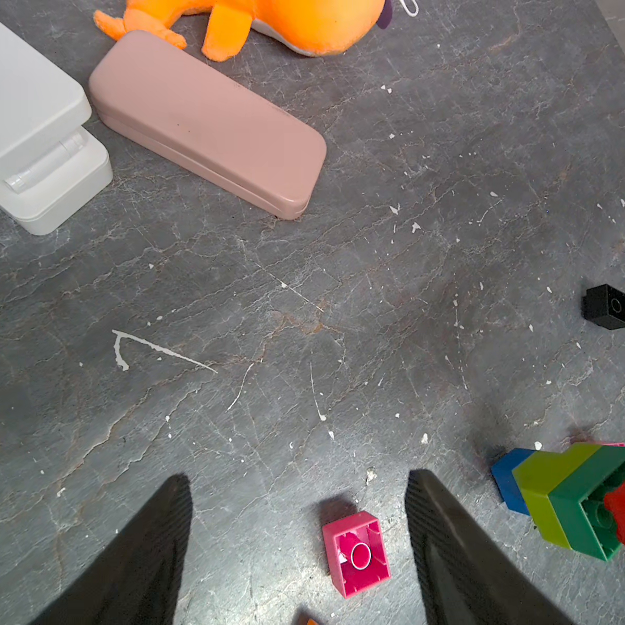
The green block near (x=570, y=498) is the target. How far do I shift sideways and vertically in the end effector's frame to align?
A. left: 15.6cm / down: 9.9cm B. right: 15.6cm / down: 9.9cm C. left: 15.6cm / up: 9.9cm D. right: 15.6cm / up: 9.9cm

B. right: 15.6cm / down: 9.9cm

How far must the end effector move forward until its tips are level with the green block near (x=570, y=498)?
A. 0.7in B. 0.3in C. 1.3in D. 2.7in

D. 2.7in

